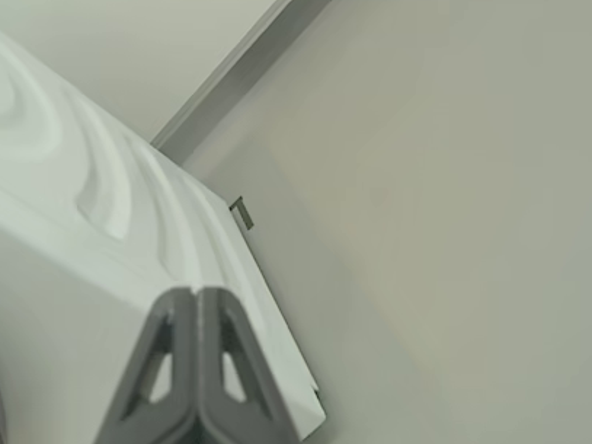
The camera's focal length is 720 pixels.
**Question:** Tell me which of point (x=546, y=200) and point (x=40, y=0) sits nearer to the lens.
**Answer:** Point (x=546, y=200)

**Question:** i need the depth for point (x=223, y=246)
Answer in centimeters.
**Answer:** Roughly 87.6 cm

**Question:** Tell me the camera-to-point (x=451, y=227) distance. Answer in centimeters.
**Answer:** Roughly 76.1 cm

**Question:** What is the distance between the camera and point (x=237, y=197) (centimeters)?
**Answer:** Roughly 109.5 cm

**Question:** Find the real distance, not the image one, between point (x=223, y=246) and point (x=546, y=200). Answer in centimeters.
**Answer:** Roughly 36.3 cm

